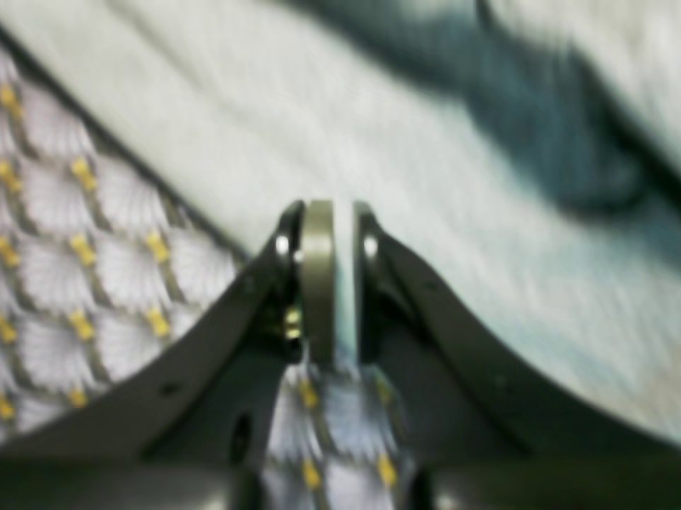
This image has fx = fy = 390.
| range the spot at 117,372 to the spot at 225,271 (millimetres) | 54 |
| distance from camera to the spot at 225,271 (millimetres) | 144 |
| the spot at 308,452 depth estimate (millimetres) | 140 |
| Euclidean the spot at 425,256–the spot at 128,94 (millimetres) | 121 |
| closest to lens, the spot at 406,295 or the spot at 117,372 | spot at 406,295 |
| the spot at 623,178–the spot at 406,295 distance (millimetres) | 118 |
| measured depth of the spot at 128,94 (millimetres) | 139 |
| camera depth of the spot at 623,178 (millimetres) | 144 |
